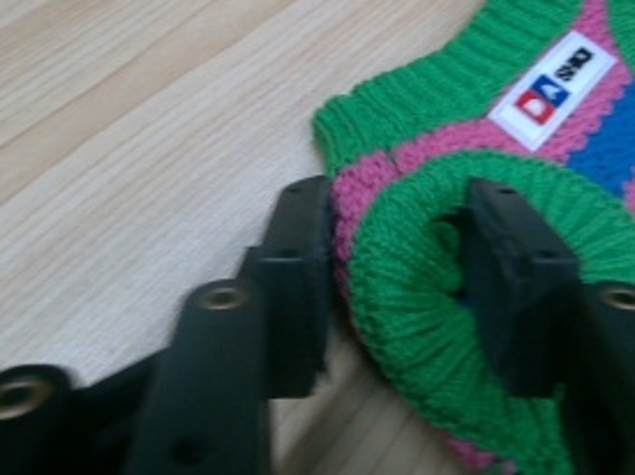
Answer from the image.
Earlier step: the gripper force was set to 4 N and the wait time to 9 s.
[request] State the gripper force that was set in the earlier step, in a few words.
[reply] 4 N
[request] The green ribbed armhole at column 414, row 298 to the white label at column 557, row 91, how far (mm)? Digits only.
[reply] 63
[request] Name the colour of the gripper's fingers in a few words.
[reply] Black
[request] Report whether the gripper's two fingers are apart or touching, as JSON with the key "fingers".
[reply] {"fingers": "apart"}
[request] What distance is the white label at column 557, row 91 from the camera at (mm)? Digits only.
[reply] 111
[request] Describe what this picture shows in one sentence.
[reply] A black gripper reaches around the ribbed edge of a colourful knitted item with a small printed label, lying on a wood-grain surface.
